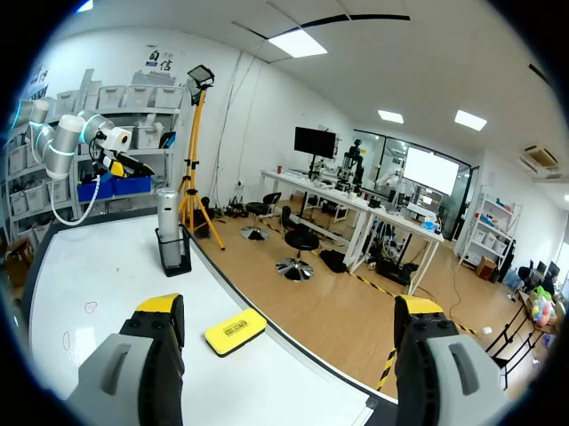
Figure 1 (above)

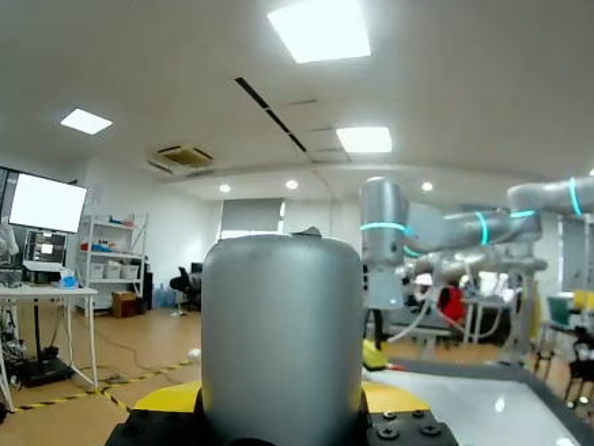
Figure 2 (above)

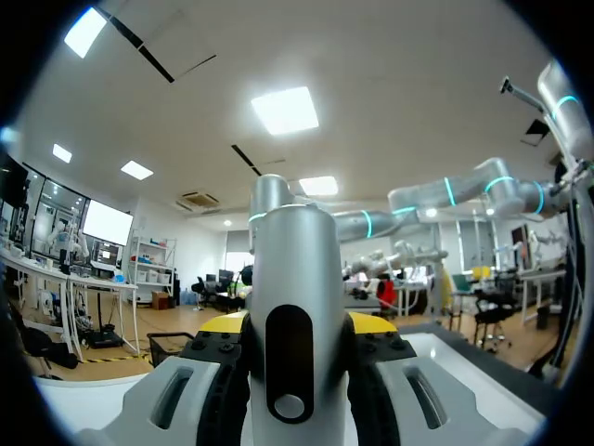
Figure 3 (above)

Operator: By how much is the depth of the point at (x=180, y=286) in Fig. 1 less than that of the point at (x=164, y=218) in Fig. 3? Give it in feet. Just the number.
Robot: 12.8
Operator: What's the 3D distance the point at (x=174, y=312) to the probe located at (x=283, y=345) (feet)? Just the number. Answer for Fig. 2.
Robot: 17.7
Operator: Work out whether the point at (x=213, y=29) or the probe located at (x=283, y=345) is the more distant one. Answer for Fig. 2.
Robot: point at (x=213, y=29)
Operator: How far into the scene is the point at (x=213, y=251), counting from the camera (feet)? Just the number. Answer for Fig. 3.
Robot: 18.5
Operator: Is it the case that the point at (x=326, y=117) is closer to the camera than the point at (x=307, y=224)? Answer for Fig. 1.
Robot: No
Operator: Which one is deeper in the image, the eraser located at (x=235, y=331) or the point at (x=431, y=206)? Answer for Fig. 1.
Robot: point at (x=431, y=206)
